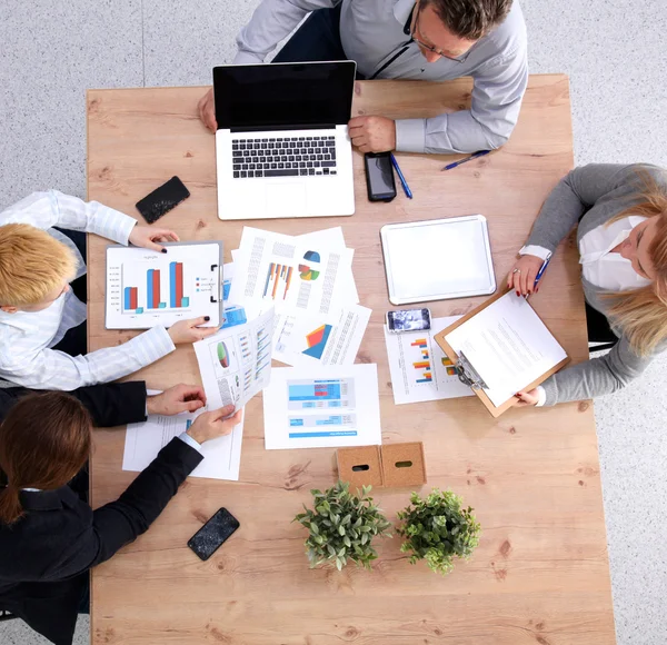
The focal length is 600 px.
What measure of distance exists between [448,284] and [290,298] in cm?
36

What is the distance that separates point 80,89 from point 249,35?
37.1 inches

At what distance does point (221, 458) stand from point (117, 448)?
228 millimetres

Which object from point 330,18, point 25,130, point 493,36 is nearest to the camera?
point 493,36

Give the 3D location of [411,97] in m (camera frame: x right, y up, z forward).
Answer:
(0.19, 0.55, 1.45)

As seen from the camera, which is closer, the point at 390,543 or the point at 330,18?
the point at 390,543

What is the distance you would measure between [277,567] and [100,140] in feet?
3.41

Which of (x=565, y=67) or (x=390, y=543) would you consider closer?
(x=390, y=543)

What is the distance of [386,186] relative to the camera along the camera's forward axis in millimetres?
1389

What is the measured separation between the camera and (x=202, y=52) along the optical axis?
2.14m

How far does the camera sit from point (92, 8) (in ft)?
7.00

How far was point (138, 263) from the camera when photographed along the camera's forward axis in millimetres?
1352

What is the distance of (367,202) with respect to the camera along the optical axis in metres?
1.40

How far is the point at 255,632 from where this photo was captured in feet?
4.04

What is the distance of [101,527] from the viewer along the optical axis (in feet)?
3.86

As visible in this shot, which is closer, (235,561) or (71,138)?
(235,561)

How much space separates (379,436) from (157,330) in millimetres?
537

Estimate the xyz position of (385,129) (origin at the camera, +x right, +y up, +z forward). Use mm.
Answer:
(120, 448, 1385)

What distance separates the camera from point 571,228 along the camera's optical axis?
1.38 metres

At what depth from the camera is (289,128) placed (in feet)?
4.56

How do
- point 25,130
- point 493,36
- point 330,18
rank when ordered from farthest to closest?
1. point 25,130
2. point 330,18
3. point 493,36

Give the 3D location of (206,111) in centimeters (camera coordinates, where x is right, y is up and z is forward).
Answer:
(-29, 49, 138)

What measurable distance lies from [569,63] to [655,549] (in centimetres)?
170
